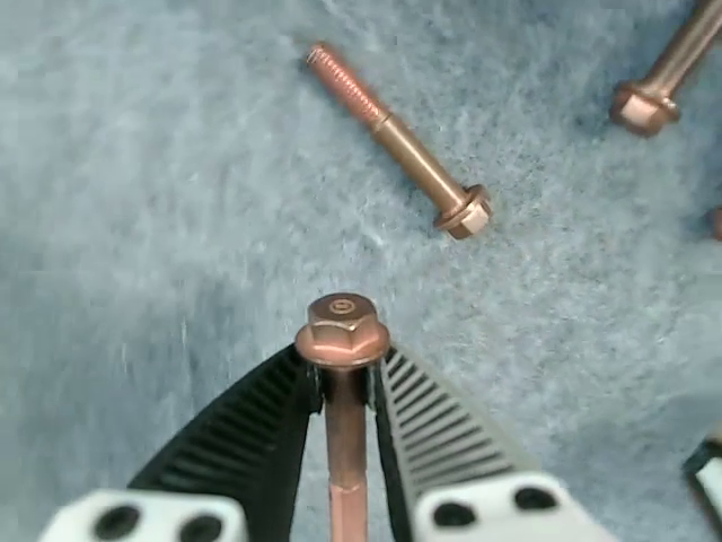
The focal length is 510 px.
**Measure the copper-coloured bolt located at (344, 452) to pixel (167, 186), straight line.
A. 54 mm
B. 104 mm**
B

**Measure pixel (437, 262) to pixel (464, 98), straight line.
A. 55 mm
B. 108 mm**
A

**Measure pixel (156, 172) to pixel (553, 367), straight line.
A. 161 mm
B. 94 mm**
A

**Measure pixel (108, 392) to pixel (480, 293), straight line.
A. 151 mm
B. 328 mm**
A

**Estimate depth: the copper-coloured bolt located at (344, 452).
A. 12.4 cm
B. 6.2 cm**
A

